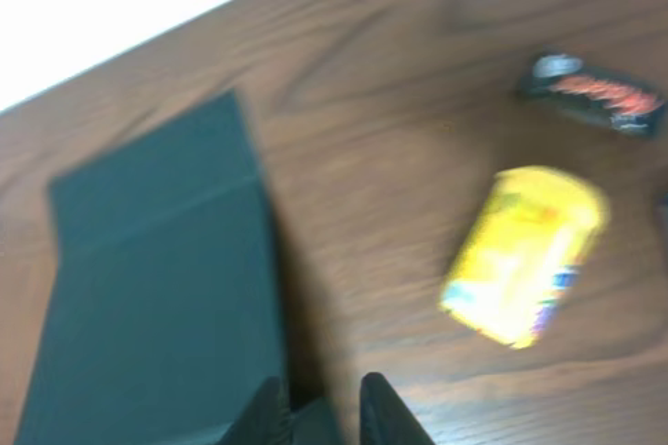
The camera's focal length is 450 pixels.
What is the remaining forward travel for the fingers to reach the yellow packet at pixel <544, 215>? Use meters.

Roughly 0.148 meters

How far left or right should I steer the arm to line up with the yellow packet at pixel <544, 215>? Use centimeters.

Right 11.8 centimeters

